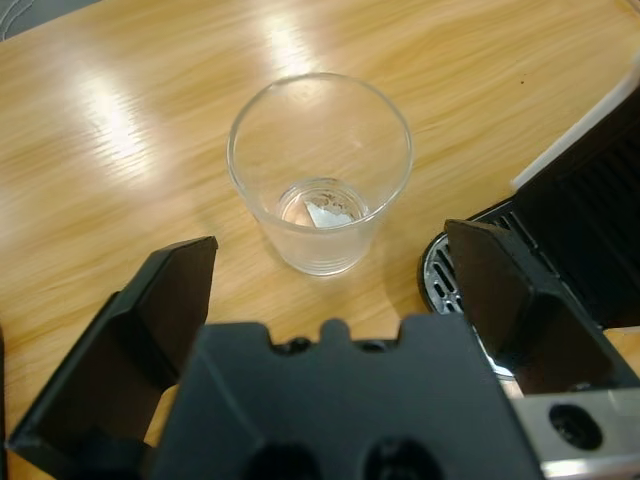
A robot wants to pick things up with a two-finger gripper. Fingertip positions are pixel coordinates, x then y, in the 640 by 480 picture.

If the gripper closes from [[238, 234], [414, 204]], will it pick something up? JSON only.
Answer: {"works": true}

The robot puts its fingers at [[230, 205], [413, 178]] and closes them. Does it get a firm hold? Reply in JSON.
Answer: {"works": true}

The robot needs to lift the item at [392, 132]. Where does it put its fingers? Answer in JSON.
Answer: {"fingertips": [[229, 187], [412, 182]]}

